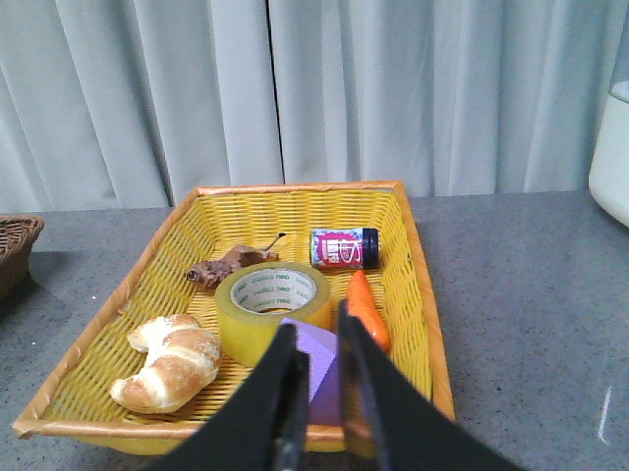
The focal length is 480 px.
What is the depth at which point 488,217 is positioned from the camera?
69.5cm

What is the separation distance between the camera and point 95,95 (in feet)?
2.347

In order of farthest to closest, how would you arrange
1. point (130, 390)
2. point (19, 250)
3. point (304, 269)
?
point (19, 250)
point (304, 269)
point (130, 390)

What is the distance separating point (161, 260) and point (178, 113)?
0.284 m

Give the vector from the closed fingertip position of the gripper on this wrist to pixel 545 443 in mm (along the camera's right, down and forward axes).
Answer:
(170, 130, 243)

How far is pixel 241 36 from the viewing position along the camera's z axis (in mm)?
668

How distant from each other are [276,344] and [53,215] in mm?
826

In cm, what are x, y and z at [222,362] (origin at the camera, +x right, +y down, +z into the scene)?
(-8.2, 12.9, 45.2)

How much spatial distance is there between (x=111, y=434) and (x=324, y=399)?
26.5 cm

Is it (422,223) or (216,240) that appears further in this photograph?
(422,223)

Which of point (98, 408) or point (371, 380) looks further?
point (98, 408)

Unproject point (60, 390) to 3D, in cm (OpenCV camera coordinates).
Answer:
(-18.3, 12.1, 35.5)

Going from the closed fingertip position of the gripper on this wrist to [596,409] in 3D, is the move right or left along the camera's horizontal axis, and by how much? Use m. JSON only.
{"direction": "right", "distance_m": 0.221}

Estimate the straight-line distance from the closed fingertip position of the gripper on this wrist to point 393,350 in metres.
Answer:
0.326

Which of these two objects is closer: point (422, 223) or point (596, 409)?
point (596, 409)

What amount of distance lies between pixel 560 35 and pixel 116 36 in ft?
1.993

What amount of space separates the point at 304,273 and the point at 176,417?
178mm

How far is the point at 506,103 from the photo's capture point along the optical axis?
0.709 metres

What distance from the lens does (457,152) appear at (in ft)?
2.412

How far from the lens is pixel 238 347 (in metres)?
0.434

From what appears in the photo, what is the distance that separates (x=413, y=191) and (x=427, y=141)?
8.5cm

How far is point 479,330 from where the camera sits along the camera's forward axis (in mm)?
477

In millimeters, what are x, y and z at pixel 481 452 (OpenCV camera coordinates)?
(22, 30, 63)

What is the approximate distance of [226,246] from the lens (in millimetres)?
638

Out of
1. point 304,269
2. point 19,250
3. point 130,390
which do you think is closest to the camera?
point 130,390

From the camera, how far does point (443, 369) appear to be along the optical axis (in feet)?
1.127

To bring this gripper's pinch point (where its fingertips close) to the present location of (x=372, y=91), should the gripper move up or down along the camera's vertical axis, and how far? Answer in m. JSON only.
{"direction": "up", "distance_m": 0.222}
